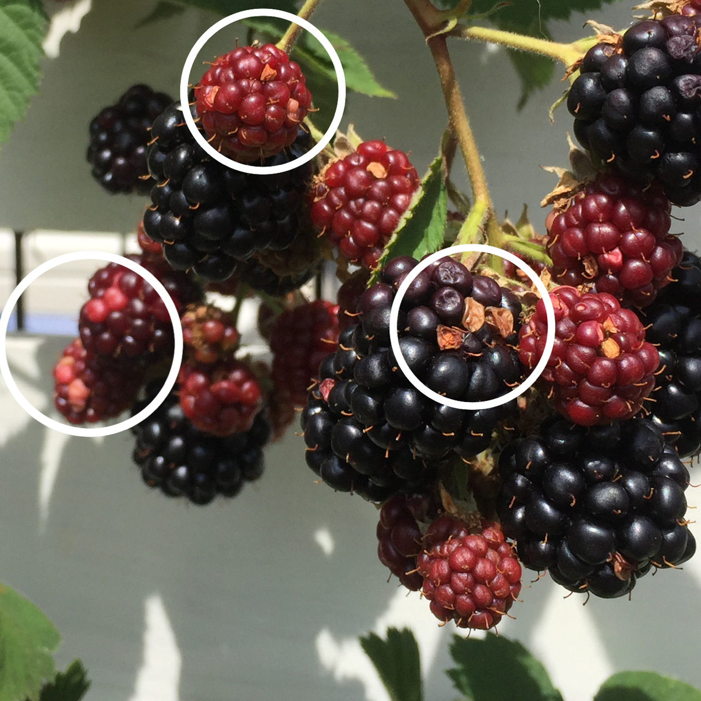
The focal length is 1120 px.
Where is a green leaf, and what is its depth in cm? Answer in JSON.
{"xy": [421, 220], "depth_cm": 13.1}
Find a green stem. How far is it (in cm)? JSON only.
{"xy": [458, 119], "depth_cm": 13.7}
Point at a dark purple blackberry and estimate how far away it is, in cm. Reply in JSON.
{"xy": [395, 398], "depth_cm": 11.6}
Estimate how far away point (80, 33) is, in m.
0.182
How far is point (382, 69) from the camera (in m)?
0.179
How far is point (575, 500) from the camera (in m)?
0.120
